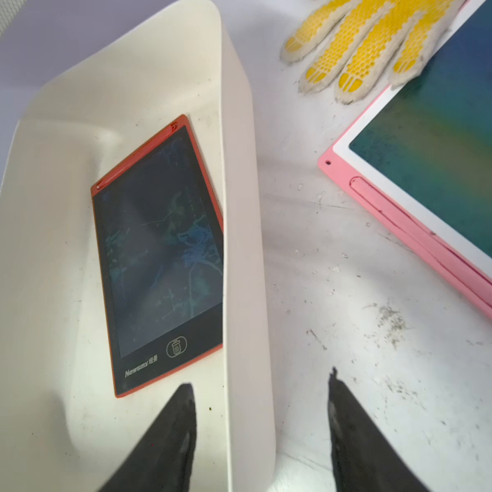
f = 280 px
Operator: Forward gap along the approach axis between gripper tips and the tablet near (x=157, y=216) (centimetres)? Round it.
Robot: approx. 18 centimetres
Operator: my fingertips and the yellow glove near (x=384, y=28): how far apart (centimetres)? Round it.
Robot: approx. 26 centimetres
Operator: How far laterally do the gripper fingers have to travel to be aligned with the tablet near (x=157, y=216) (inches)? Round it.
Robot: left: 4 inches
